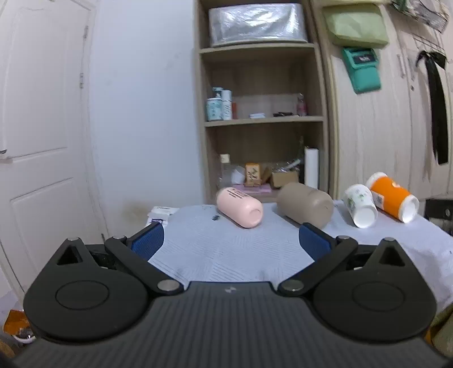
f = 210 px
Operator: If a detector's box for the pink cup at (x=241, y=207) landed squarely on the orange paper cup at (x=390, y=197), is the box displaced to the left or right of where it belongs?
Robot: right
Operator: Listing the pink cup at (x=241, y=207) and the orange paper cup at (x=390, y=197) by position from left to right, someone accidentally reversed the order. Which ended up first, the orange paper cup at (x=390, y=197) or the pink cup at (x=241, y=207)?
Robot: the orange paper cup
